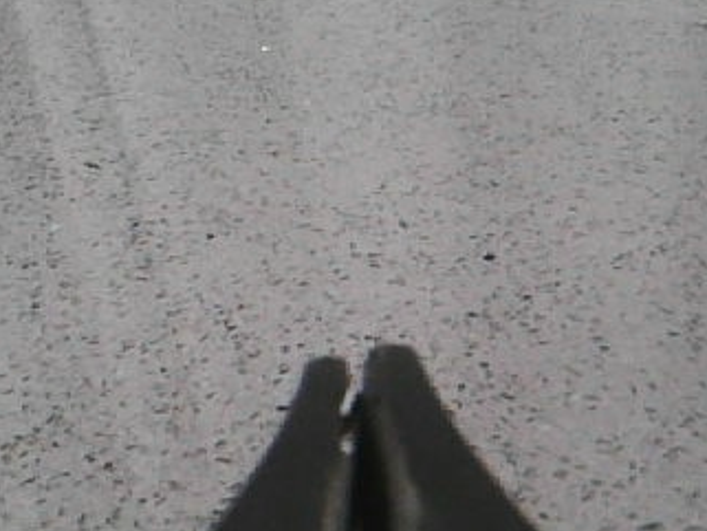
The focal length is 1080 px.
how far away is the surface at (595,210) from the camera in this shot
Reply in plain English.
The surface at (595,210) sits about 29.6 centimeters away.
Could you figure out which of the surface at (705,448) and the surface at (564,131) is farther away? Reply in plain English.
That would be the surface at (564,131).
Depth-wise, the surface at (181,507) or the surface at (382,393): which comes first? Reply in plain English.
The surface at (382,393) is closest.
the depth at the surface at (84,82)? Reply in plain English.
Roughly 37.7 centimeters.
